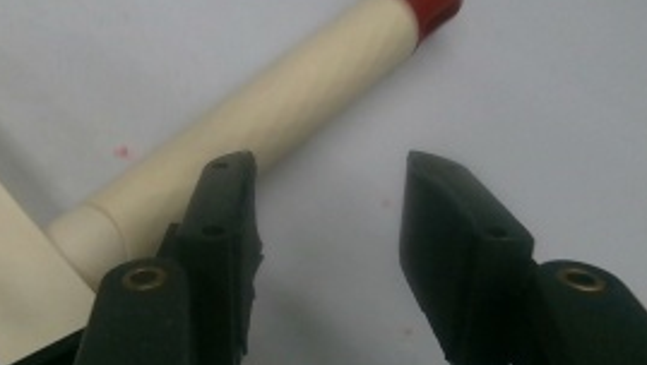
**Question:** Between point (287, 358) and point (140, 241), how far is it? I need it in centimeters.
**Answer:** Approximately 4.9 cm

**Question:** Please tell me whether point (287, 358) or point (140, 241) is farther from the camera.
**Answer:** Point (287, 358)

**Question:** Please verify whether the lens is less than 20 cm from point (34, 171).
**Answer:** Yes

**Question:** I want to know how far point (241, 121) is from point (465, 106). I need it in centimeters.
**Answer:** Approximately 8.3 cm

**Question:** In this photo, does point (643, 236) lie less than 40 cm from the point the shot was taken from?
**Answer:** Yes

**Question:** Calculate the distance from point (643, 236) to point (34, 171). I need it in centimeters.
**Answer:** Approximately 18.8 cm

**Question:** Depth ordering question: point (241, 121) in front of point (465, 106) relative to the camera?
**Answer:** Yes

